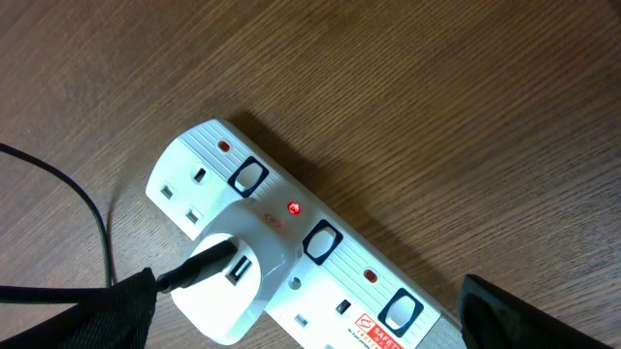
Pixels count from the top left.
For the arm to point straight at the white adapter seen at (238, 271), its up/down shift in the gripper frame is 2.7 cm down.
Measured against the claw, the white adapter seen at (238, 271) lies left.
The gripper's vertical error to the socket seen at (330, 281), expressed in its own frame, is 4.9 cm down.
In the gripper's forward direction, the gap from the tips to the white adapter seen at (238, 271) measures 3.8 cm.
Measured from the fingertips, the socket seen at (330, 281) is 7.5 cm away.
